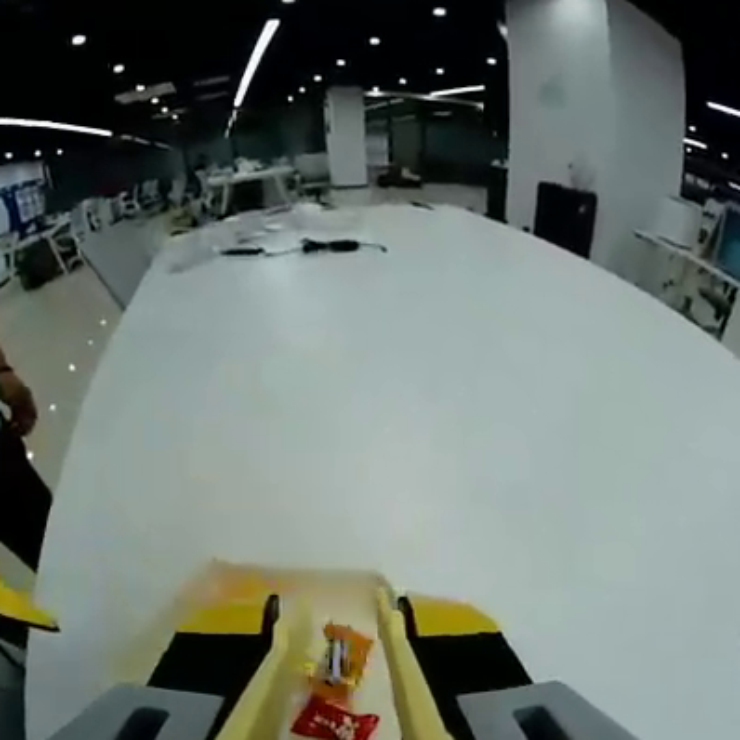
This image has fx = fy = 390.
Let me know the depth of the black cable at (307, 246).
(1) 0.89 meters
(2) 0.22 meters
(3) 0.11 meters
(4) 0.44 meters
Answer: 1
